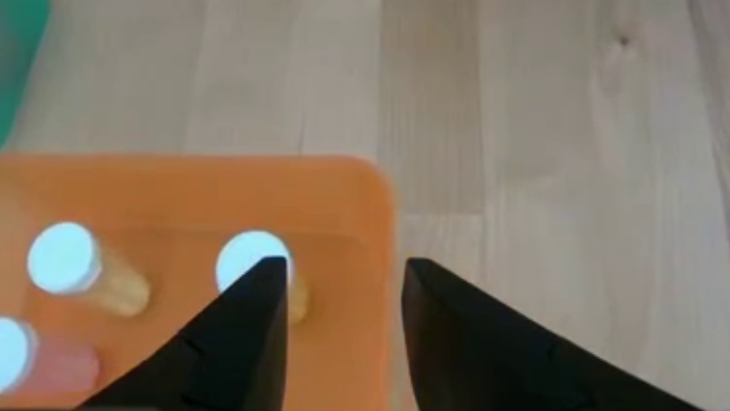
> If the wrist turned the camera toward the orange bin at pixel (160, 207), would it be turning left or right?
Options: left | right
left
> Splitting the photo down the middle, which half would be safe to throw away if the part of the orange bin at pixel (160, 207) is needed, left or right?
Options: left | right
right
